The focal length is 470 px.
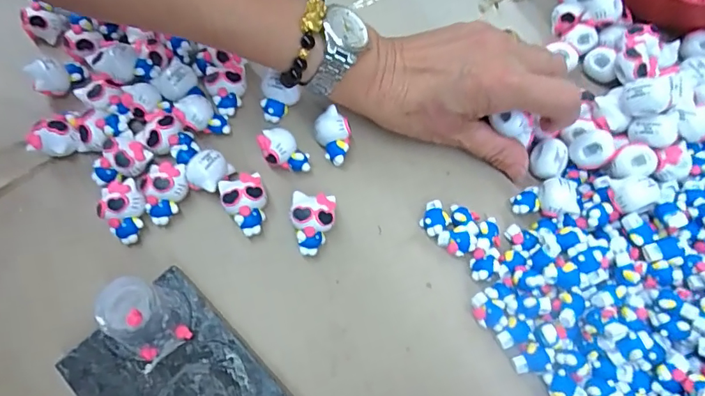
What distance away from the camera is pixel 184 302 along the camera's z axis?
247 mm

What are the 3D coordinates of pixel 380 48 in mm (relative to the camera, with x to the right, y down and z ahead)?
(16, -89, 280)

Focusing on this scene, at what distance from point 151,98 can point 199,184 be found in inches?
2.77

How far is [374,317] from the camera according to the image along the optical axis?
0.877 ft

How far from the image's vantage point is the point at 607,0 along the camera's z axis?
0.34 m

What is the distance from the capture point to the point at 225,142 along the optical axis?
30.7 cm

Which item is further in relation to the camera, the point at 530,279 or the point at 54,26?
the point at 54,26

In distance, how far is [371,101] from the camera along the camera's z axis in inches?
11.02

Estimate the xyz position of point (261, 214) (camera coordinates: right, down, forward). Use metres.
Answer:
(-0.054, 0.010, 0.280)

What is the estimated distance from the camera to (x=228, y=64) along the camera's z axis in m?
0.31

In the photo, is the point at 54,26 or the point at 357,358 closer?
the point at 357,358

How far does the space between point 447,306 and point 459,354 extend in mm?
26

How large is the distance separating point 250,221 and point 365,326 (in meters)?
0.09

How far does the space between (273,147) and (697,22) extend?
31.9 centimetres

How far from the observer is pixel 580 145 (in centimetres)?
29.7

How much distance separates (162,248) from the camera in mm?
281

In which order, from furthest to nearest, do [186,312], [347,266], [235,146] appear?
1. [235,146]
2. [347,266]
3. [186,312]

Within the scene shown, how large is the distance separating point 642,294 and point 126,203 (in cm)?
29.0

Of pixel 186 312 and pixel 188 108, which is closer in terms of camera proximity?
pixel 186 312

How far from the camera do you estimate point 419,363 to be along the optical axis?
0.26 metres

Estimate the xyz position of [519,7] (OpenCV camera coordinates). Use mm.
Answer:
(136, -155, 385)

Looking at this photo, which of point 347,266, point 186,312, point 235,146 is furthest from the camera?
point 235,146

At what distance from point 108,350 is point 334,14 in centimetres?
21.4
